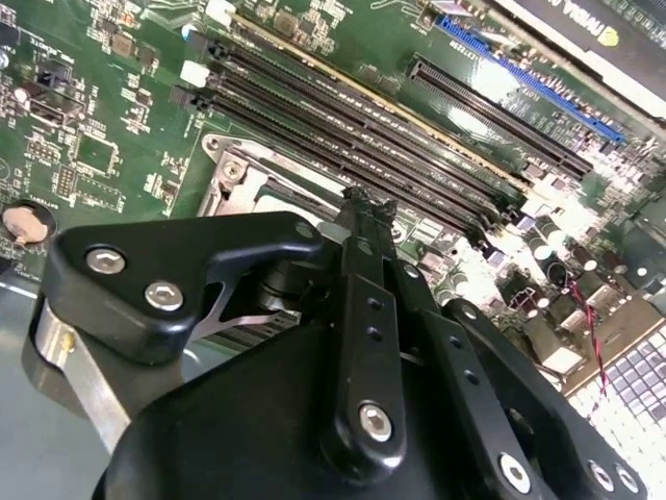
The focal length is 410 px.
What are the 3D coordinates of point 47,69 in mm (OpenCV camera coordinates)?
(-113, -71, 162)

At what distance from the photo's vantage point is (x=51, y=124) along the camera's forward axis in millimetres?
175

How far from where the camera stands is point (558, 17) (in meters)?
0.091

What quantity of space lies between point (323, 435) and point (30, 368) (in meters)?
0.062

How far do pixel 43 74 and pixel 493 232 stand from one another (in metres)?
0.194

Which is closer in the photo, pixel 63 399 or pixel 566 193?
pixel 63 399

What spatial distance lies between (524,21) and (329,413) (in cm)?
9.3

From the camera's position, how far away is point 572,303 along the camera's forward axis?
0.210m

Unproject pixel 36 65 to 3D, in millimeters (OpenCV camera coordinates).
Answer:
(-117, -73, 163)

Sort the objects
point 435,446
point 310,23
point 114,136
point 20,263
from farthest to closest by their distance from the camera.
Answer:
point 20,263, point 114,136, point 310,23, point 435,446

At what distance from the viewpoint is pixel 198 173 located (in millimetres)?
186

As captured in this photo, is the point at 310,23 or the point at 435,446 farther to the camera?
the point at 310,23

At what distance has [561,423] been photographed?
0.086 metres

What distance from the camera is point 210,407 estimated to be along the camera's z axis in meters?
0.061

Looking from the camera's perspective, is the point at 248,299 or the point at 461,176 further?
the point at 461,176

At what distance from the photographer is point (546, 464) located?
0.273 feet

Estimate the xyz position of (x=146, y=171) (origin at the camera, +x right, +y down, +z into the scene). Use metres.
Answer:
(-0.084, -0.035, 0.186)

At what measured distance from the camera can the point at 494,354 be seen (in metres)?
0.103

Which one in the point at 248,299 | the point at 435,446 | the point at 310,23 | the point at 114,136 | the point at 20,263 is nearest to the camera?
the point at 435,446

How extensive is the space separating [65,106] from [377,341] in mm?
161

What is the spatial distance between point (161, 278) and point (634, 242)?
0.216 m

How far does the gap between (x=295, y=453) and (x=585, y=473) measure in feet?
0.180

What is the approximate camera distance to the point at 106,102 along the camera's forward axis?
6.69 inches
